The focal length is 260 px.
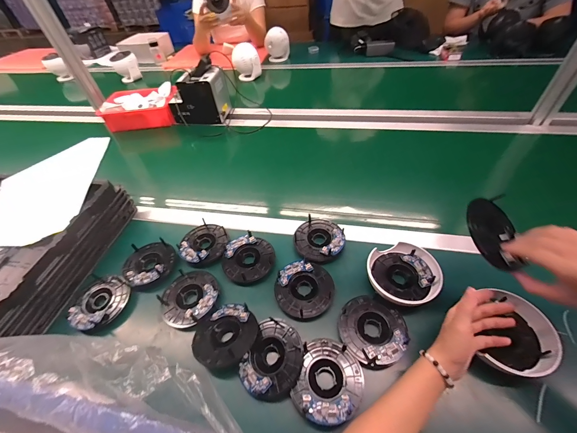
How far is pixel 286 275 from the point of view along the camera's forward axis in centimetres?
47.1

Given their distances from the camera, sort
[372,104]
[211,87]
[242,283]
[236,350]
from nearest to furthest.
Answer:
[236,350] < [242,283] < [211,87] < [372,104]

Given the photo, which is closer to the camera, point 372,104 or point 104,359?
point 104,359

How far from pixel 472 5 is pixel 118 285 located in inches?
78.50

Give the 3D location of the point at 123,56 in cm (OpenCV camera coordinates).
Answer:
(-78.3, -75.8, 123.8)

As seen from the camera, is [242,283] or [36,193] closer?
[242,283]

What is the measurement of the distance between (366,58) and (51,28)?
1.187m

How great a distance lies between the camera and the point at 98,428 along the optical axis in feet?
0.888

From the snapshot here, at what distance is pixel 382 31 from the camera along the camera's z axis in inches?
50.86

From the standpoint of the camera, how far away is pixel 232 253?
0.515 m

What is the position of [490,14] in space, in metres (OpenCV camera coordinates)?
(0.910, -0.907, 1.175)

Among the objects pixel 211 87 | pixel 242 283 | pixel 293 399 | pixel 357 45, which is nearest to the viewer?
pixel 293 399

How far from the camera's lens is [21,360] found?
31.2 cm

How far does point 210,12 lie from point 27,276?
1207 mm

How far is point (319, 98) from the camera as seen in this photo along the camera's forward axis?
159.1 centimetres

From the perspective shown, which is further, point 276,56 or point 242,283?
point 276,56

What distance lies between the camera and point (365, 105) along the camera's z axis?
1.631 metres

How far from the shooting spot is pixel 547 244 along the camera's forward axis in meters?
0.304

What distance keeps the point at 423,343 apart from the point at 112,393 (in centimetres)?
43.7

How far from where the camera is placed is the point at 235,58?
3.652 ft

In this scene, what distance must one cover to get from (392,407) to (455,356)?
10.8cm

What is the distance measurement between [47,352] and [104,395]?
0.091m

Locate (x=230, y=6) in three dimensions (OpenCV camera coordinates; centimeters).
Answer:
(-25.3, -91.8, 114.5)
